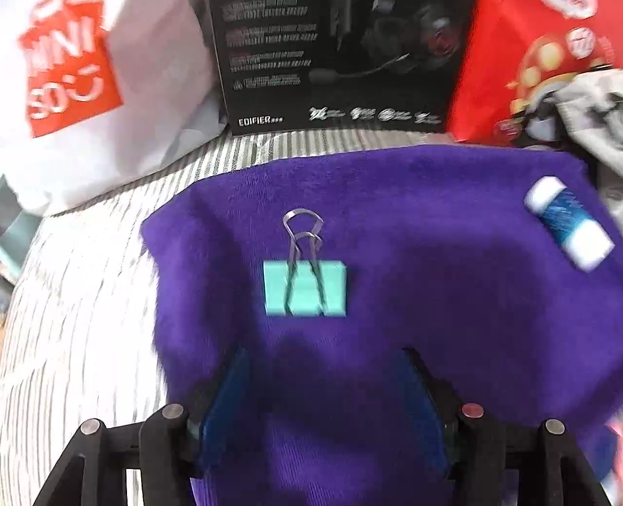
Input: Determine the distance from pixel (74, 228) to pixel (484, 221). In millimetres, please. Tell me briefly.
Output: Roughly 347 millimetres.
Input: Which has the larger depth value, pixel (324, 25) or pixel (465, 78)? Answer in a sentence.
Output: Pixel (465, 78) is deeper.
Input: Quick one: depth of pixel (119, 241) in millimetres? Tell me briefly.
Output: 201 millimetres or so.
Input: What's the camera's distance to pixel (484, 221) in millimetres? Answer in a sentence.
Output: That's 193 millimetres.
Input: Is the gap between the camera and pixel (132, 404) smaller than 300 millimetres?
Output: Yes.
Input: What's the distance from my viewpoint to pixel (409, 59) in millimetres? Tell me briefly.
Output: Somewhere near 204 millimetres.
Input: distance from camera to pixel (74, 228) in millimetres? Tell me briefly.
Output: 214 millimetres from the camera.
